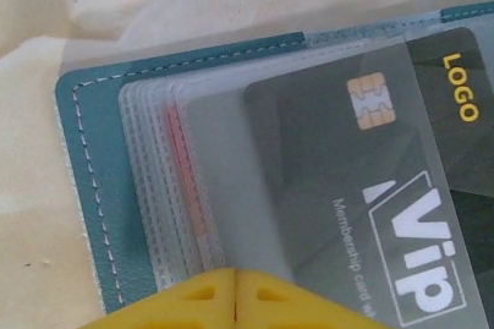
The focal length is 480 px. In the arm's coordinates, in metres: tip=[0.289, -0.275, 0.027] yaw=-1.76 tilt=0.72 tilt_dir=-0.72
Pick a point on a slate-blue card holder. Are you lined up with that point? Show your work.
Slate-blue card holder: pixel (91, 177)
Going straight down, the gripper lands at: (208, 283)
Gap right in the image ~ -0.027 m
Gap up in the image ~ 0.023 m
Image right, in the arm's axes = (cos(yaw), sin(yaw)) = (cos(-1.76), sin(-1.76)) = (-0.188, -0.982)
Image up, in the arm's axes = (-sin(yaw), cos(yaw)) = (0.982, -0.188)
Move = gap right * image right + gap up * image up = -0.027 * (-0.188, -0.982) + 0.023 * (0.982, -0.188) = (0.028, 0.022) m
Target = tip + move = (0.289, -0.275) + (0.028, 0.022) = (0.317, -0.253) m
Length of the move = sqrt(0.028**2 + 0.022**2) = 0.036 m
Lined up (within 0.02 m)? 0.036 >= 0.02, so no
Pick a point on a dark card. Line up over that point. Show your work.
Dark card: pixel (387, 191)
Going straight down, the gripper lands at: (208, 283)
Gap right in the image ~ 0.032 m
Gap up in the image ~ 0.020 m
Image right, in the arm's axes = (cos(yaw), sin(yaw)) = (cos(-1.76), sin(-1.76)) = (-0.188, -0.982)
Image up, in the arm's axes = (-sin(yaw), cos(yaw)) = (0.982, -0.188)
Move = gap right * image right + gap up * image up = 0.032 * (-0.188, -0.982) + 0.020 * (0.982, -0.188) = (0.014, -0.035) m
Target = tip + move = (0.289, -0.275) + (0.014, -0.035) = (0.303, -0.310) m
Length of the move = sqrt(0.014**2 + (-0.035)**2) = 0.038 m
Lined up to begin with (within 0.02 m)? 0.038 >= 0.02, so no
